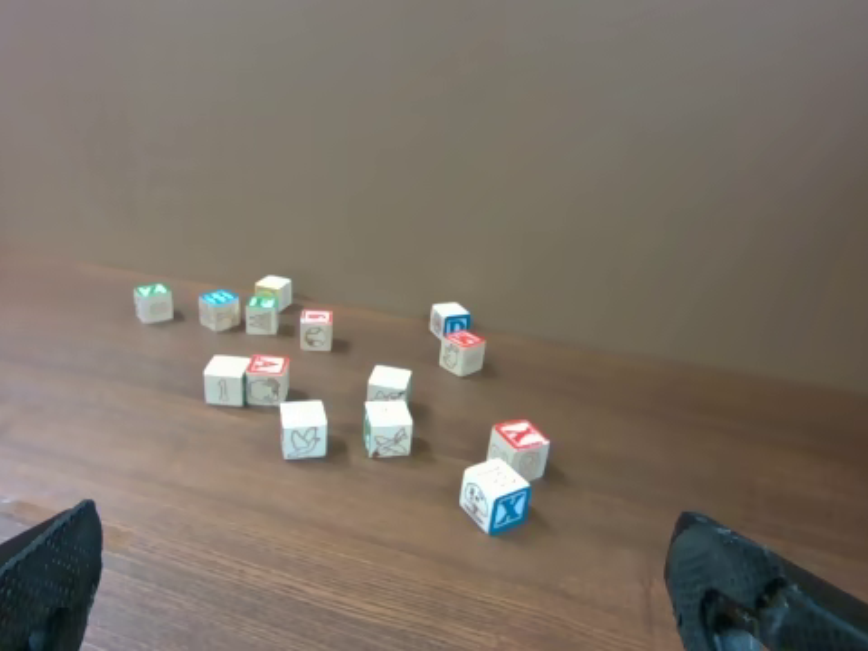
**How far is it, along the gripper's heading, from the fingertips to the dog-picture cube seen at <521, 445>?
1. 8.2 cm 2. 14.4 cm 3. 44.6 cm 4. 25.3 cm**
4

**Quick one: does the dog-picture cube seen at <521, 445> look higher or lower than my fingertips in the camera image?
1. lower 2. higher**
2

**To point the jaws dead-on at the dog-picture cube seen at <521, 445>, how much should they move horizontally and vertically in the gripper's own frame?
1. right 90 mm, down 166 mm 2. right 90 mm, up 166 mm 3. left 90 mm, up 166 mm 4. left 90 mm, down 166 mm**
1

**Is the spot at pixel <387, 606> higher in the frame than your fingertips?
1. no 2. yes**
1

